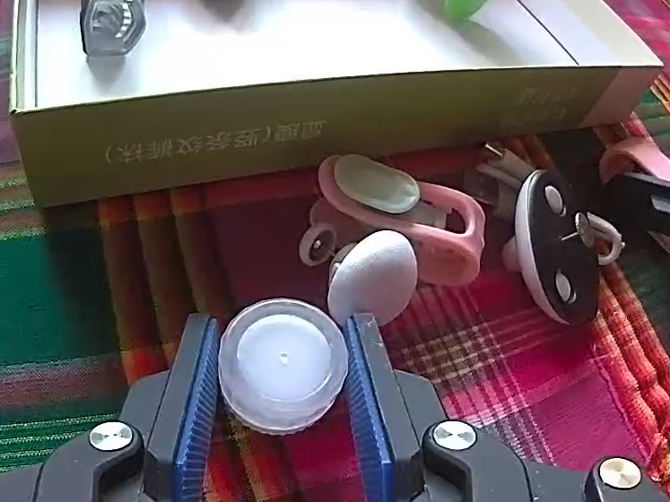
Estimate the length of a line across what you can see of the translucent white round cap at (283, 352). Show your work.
Actual span ≈ 2.9 cm
Edges: (283, 298), (283, 433)
Apparent span = 433 - 298 = 135 px
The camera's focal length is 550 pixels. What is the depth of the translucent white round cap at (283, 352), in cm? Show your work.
Depth = focal length * actual span / apparent span = 550 * 2.9 / 135 = 11.8 cm
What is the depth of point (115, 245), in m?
0.14
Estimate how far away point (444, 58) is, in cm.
21.5
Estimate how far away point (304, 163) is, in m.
0.16
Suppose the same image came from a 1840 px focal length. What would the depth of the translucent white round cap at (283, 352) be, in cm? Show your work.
Depth = focal length * actual span / apparent span = 1840 * 2.9 / 135 = 39.5 cm
